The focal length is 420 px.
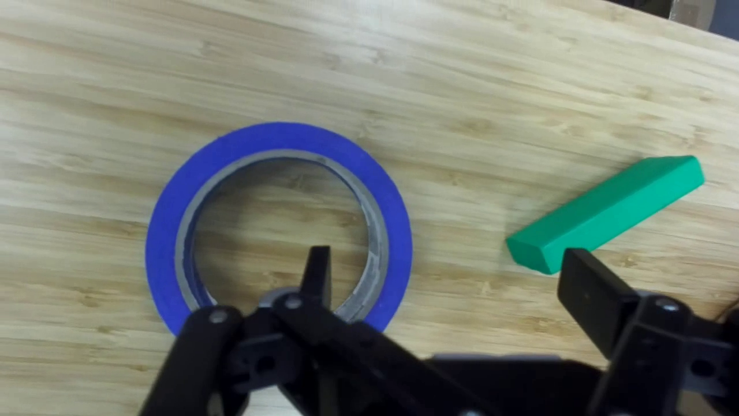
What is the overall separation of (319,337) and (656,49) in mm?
230

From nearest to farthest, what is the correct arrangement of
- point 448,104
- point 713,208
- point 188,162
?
point 188,162 < point 448,104 < point 713,208

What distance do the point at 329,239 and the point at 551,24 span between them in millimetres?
147

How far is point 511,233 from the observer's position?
0.210 metres

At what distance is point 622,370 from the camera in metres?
0.083

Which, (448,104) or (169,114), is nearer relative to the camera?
(169,114)

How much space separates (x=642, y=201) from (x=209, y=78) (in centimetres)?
19.5

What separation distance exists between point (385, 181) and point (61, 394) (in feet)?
0.511

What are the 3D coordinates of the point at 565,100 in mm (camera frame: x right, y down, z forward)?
(97, -54, 209)

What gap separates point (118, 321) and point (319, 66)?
0.134 m

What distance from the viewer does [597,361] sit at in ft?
0.753

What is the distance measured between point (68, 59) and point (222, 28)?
0.187ft

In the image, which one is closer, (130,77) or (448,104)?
(130,77)

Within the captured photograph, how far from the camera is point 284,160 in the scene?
0.181 meters

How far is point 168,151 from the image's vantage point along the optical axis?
0.170 metres

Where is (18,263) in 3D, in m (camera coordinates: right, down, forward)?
(-0.134, 0.021, 0.162)

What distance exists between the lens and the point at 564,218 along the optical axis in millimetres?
200

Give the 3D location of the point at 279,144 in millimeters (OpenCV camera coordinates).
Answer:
(-34, -24, 158)

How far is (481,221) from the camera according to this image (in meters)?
0.205

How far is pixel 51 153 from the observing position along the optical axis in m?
0.160

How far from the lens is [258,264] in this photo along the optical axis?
0.183m

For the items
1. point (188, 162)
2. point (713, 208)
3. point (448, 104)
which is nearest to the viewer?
point (188, 162)

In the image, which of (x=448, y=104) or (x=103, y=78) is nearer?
(x=103, y=78)
